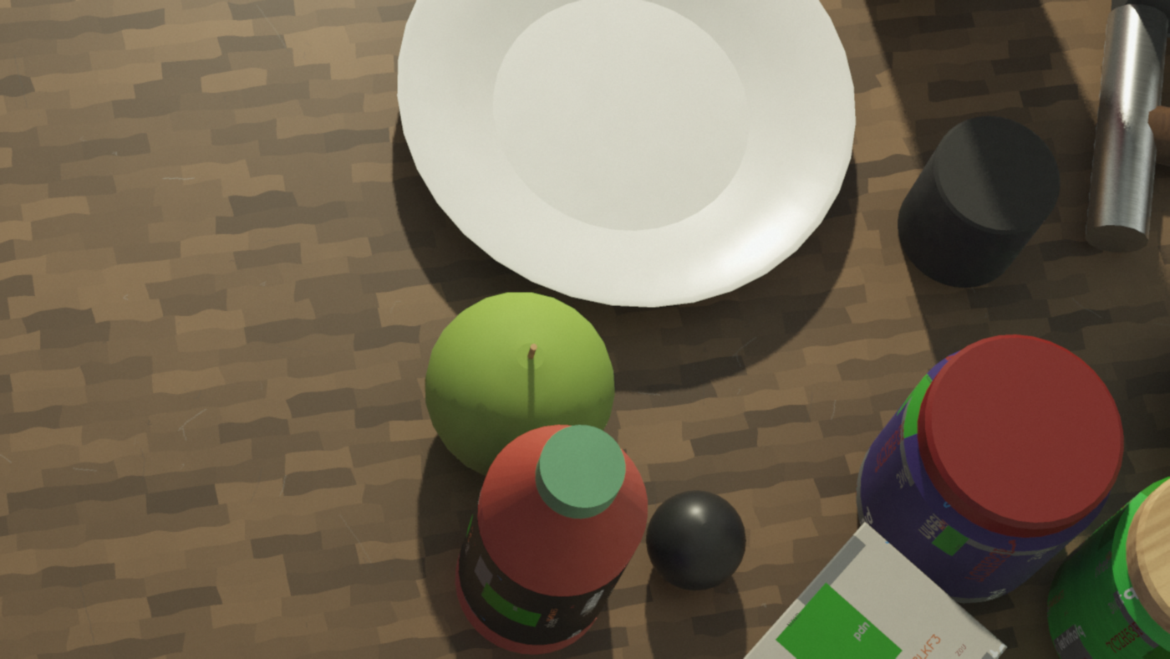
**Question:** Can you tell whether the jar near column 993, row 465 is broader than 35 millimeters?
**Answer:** yes

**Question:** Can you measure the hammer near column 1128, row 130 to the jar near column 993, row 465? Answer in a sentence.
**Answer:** As the crow flies, the hammer near column 1128, row 130 to the jar near column 993, row 465 is 218 millimeters.

